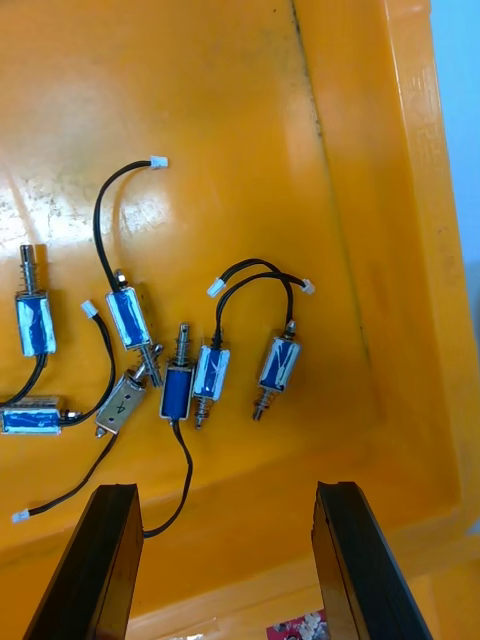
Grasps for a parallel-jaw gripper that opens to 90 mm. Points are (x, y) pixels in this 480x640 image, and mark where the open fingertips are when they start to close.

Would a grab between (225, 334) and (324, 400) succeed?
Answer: No

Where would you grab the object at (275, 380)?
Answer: [[240, 361], [303, 376]]

